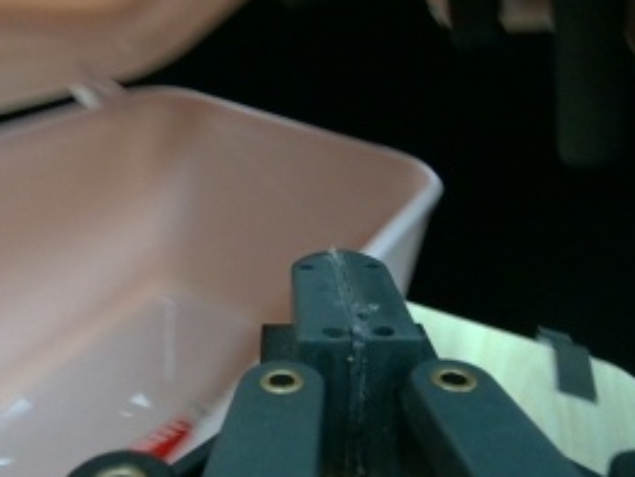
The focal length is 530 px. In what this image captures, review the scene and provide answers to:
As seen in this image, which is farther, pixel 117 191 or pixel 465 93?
pixel 465 93

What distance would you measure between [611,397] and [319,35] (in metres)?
0.708

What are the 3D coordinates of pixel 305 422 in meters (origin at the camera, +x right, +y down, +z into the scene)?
(-0.001, 0.021, 0.060)

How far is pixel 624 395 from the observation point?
310 millimetres

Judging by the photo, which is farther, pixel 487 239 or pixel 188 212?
pixel 487 239

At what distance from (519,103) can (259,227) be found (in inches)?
28.62

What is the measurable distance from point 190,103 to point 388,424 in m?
0.219

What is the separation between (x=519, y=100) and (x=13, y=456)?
859mm

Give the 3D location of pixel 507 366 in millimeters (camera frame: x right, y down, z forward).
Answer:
(113, 77, 318)

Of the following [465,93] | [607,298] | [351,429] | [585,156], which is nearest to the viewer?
[351,429]

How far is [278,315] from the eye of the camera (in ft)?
0.996

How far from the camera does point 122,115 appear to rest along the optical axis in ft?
0.836

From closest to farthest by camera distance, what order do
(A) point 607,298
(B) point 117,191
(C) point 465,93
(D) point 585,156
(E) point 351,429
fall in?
(E) point 351,429 < (D) point 585,156 < (B) point 117,191 < (C) point 465,93 < (A) point 607,298

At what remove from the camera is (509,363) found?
0.320 m

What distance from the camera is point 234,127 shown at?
0.257m

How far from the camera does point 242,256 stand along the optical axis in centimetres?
29.5

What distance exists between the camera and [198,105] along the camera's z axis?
0.853 feet

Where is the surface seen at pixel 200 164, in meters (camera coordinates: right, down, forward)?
(-0.062, -0.039, 0.276)

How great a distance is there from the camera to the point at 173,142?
0.275 meters

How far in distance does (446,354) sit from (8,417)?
0.238m

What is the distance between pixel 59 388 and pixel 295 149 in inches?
6.60

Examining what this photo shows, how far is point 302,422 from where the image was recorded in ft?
0.198

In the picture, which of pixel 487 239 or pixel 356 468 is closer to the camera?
pixel 356 468
